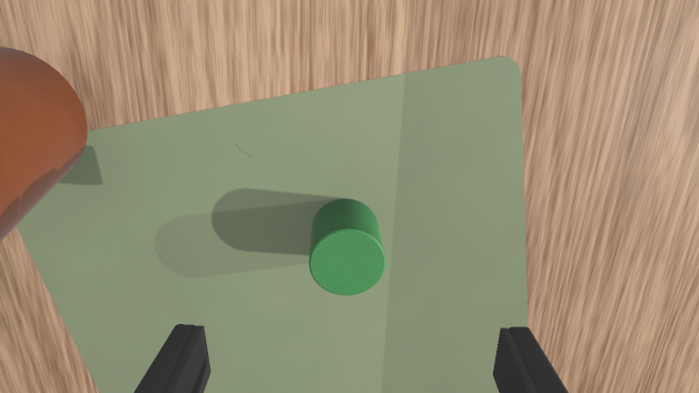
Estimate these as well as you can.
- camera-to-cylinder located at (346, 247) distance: 8 inches
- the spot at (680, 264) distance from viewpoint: 9 inches
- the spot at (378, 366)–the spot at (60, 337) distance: 7 inches
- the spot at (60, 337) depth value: 10 inches
